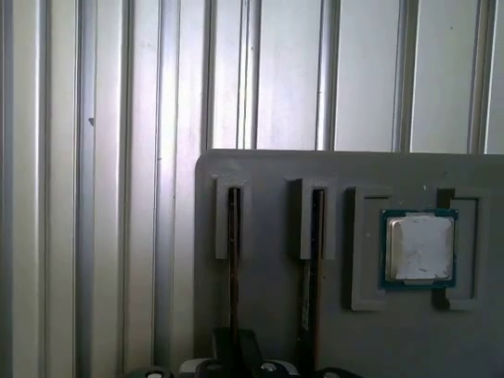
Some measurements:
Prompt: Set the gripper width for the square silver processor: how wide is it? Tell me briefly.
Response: About 3.2 centimetres across.

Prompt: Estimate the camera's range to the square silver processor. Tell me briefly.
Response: 16.7 centimetres.

